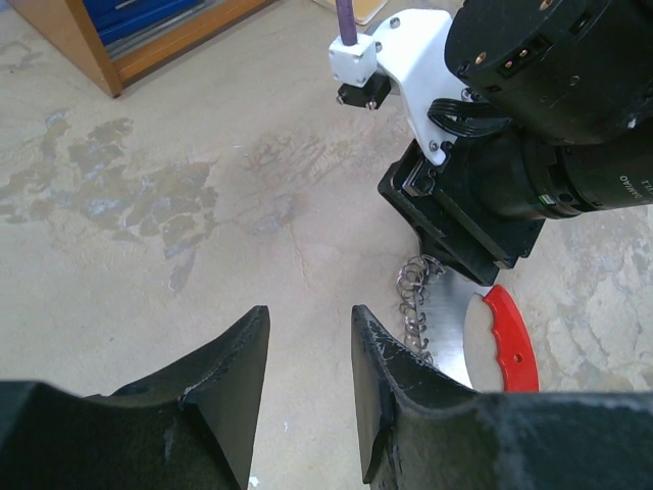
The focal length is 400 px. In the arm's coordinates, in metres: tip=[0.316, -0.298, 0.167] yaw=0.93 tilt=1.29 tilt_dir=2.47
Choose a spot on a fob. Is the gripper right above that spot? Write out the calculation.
Fob: pixel (507, 342)
Going straight down, the gripper lands at: (299, 375)
Offset right in the picture ≈ 0.161 m
Offset up in the picture ≈ 0.025 m
Picture right, in the arm's axes = (cos(yaw), sin(yaw)) = (cos(0.93), sin(0.93)) = (0.598, 0.802)
Picture up, in the arm's axes = (-sin(yaw), cos(yaw)) = (-0.802, 0.598)
Move = offset right × picture right + offset up × picture up = 0.161 × (0.598, 0.802) + 0.025 × (-0.802, 0.598) = (0.076, 0.144) m
Target = tip + move = (0.316, -0.298) + (0.076, 0.144) = (0.392, -0.154) m
Length of the move = √(0.076² + 0.144²) = 0.163 m
Lined up (within 0.02 m)? 0.163 ≥ 0.02, so no
